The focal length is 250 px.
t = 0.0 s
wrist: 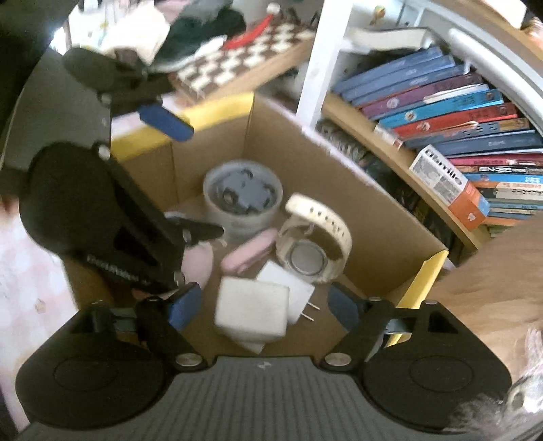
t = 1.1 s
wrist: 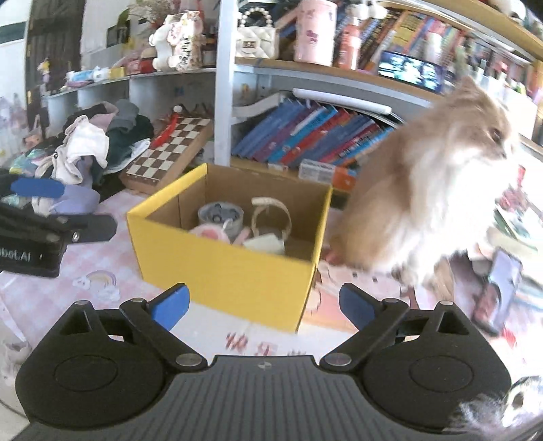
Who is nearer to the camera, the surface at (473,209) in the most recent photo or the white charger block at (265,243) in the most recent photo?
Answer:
The surface at (473,209) in the most recent photo.
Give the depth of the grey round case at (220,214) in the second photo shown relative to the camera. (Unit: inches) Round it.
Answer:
18in.
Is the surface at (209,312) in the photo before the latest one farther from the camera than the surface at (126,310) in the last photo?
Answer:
Yep.
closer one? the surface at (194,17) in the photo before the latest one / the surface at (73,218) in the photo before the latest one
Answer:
The surface at (73,218) in the photo before the latest one.
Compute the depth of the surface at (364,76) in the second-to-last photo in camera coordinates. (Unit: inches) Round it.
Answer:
15in.
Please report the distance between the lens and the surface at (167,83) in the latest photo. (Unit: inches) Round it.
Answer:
34in.
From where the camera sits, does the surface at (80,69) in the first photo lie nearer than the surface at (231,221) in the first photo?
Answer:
Yep.
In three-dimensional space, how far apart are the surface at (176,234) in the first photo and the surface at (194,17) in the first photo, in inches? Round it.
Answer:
21in.
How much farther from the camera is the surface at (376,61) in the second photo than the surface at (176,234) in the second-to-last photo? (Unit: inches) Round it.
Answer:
13in.
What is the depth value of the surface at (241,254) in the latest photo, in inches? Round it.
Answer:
10in.
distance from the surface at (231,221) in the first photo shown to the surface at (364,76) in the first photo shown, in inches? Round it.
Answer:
15in.
